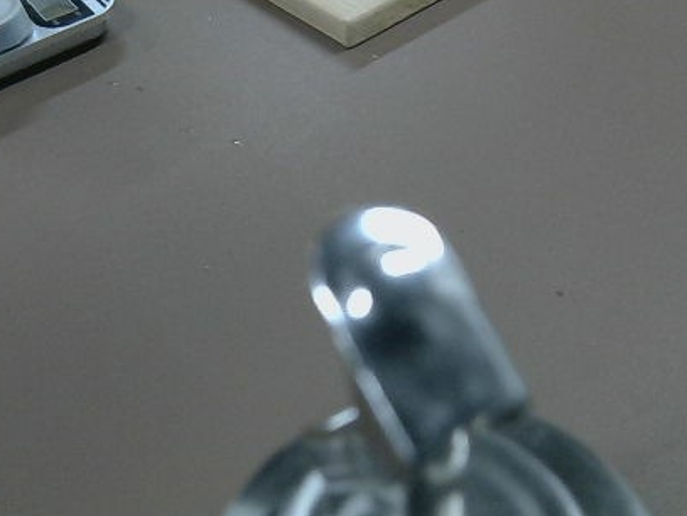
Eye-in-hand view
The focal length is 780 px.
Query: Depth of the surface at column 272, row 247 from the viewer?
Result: Its depth is about 13.9 in.
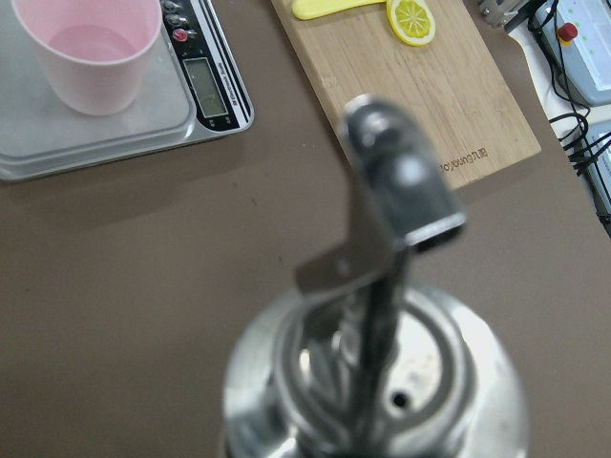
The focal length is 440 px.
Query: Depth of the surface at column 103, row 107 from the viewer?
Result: Its depth is about 11.7 in.
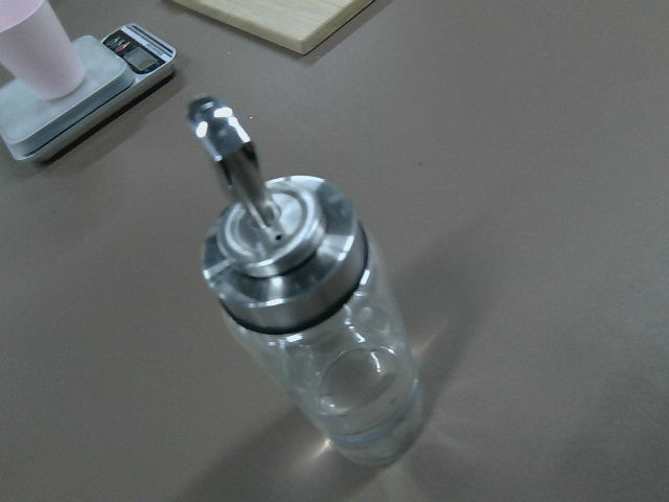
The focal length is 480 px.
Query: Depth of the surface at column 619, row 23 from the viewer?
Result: Its depth is about 16.0 in.
